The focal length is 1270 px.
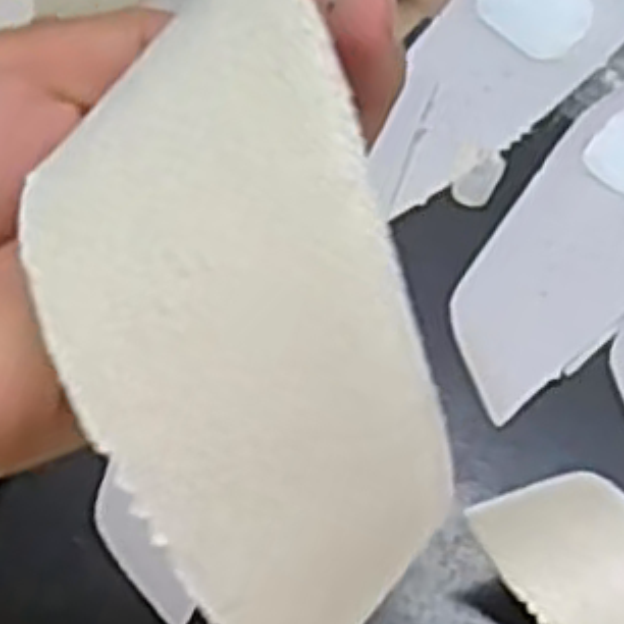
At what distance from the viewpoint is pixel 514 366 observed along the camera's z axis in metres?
0.397

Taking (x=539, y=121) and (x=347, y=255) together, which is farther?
(x=539, y=121)

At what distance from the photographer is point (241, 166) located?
0.569ft

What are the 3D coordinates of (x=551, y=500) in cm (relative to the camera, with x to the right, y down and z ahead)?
(6.5, 5.1, 33.9)

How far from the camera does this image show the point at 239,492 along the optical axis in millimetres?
181

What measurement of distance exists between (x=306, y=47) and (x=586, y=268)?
25.6cm

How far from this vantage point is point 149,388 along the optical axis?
7.01 inches

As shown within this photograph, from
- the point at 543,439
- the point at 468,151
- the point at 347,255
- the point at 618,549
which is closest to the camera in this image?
the point at 347,255

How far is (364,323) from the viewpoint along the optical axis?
0.175 meters

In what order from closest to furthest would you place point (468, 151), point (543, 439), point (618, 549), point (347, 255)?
1. point (347, 255)
2. point (618, 549)
3. point (543, 439)
4. point (468, 151)

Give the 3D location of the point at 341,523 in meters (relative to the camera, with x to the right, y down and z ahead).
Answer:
(0.004, 0.031, 0.185)

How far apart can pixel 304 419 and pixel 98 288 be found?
0.034m

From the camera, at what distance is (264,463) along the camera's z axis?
180 mm

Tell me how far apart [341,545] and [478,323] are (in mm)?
224

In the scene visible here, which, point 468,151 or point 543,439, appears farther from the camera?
point 468,151

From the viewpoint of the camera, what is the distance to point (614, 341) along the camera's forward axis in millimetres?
398

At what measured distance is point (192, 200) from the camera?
17.6 cm

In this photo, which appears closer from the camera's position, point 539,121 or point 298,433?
point 298,433

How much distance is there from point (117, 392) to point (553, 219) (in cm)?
26.6

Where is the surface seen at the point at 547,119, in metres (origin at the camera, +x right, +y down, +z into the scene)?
(0.081, -0.066, 0.436)

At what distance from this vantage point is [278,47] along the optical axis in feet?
0.564

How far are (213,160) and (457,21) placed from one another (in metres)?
0.295
